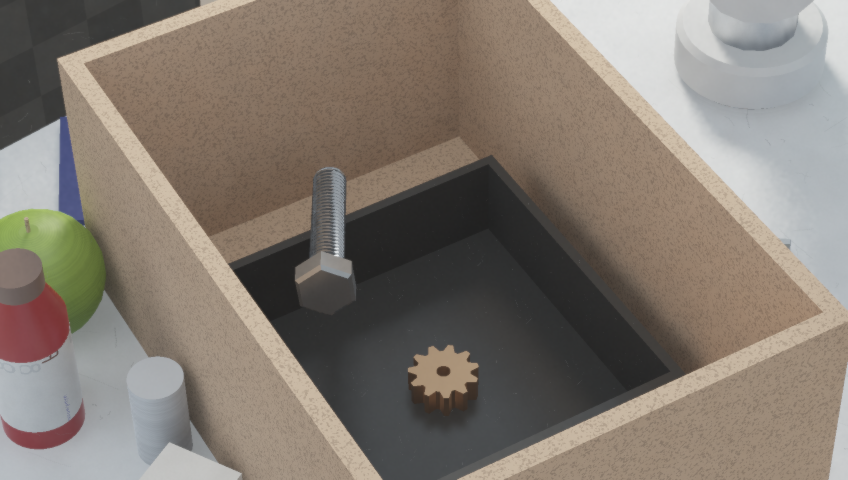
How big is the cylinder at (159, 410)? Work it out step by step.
Actual size ≈ 5.0 cm
Endpoints: (152, 357), (164, 446)
Apparent size = √((164 - 152)² + (446 - 357)²) = 90 px
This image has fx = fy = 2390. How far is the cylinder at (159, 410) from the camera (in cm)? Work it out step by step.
Depth = focal length · actual size / apparent size = 2390 · 5.0 / 90 = 132.8 cm
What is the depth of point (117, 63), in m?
1.33
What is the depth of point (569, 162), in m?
1.38
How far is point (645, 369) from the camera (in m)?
1.32
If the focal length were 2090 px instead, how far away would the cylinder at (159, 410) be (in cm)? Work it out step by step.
Depth = focal length · actual size / apparent size = 2090 · 5.0 / 90 = 116.1 cm
